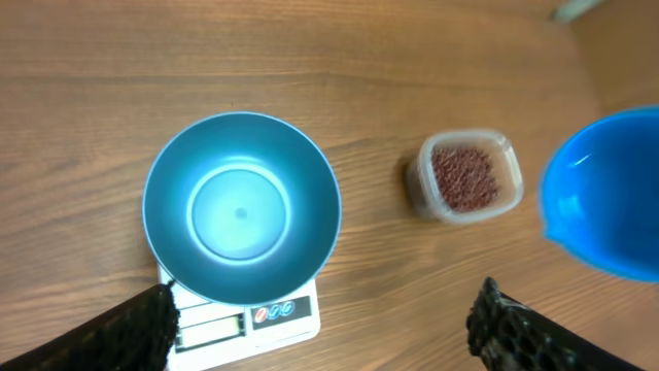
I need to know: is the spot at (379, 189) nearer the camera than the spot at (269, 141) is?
no
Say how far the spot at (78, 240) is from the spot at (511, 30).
Around 79.5 cm, point to point.
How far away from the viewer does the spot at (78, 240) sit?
The depth is 31.7 cm.
